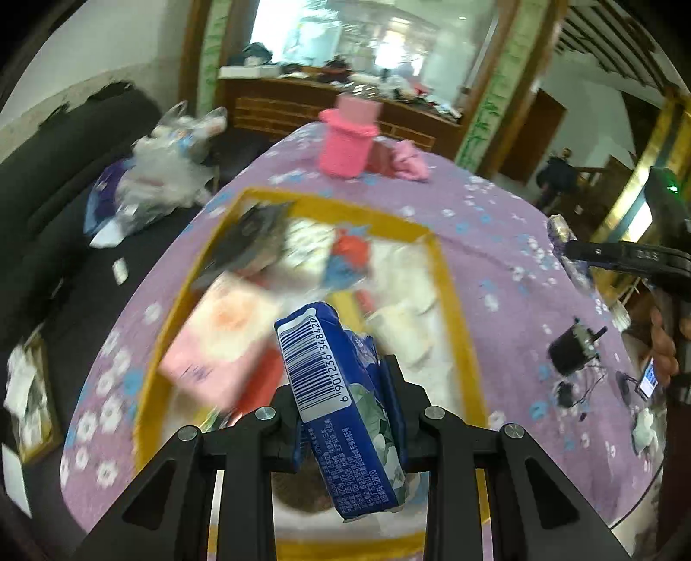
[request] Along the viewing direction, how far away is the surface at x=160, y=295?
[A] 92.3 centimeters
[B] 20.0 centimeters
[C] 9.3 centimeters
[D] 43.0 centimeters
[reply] [B]
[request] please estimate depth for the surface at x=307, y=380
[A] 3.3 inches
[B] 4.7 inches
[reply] [A]
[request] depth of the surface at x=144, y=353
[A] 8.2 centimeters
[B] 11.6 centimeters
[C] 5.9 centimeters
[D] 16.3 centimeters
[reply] [D]
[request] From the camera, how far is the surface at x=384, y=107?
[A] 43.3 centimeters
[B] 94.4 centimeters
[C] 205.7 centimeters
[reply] [B]
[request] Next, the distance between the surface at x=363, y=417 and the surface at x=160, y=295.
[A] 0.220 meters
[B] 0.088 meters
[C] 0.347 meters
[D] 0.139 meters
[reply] [A]
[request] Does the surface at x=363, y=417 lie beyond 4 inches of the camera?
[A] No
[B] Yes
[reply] [A]
